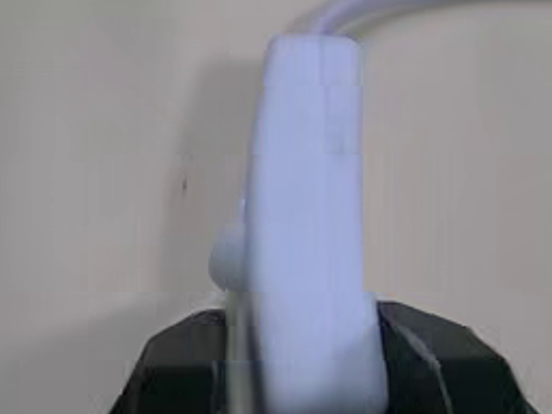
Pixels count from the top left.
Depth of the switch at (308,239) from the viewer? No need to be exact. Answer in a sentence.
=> The camera is 93 mm from the switch at (308,239).
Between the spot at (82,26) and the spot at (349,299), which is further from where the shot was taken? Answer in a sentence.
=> I think the spot at (82,26).
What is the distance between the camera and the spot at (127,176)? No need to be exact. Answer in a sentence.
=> The spot at (127,176) sits about 132 mm away.
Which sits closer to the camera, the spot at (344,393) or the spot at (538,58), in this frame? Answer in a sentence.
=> The spot at (344,393) is closest.
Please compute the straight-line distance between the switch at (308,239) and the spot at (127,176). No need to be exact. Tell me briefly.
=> Best guess: 48 mm.
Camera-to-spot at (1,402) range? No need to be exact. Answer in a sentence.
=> It's 109 mm away.
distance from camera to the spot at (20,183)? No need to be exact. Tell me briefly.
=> Roughly 128 mm.
